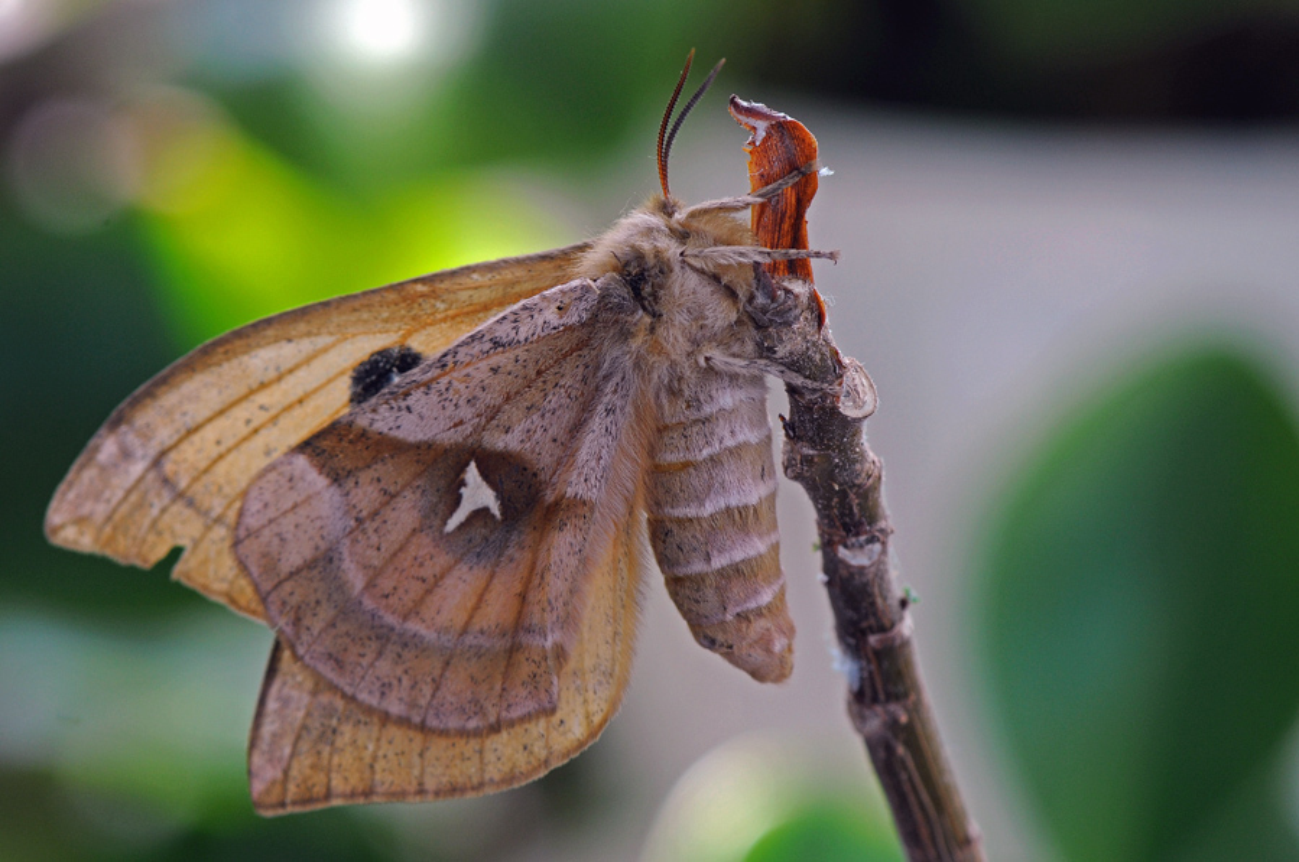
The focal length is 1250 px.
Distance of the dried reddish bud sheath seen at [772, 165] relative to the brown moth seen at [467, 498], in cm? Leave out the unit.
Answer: 3.0
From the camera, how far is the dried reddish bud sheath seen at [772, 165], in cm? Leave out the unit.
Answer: 6.7
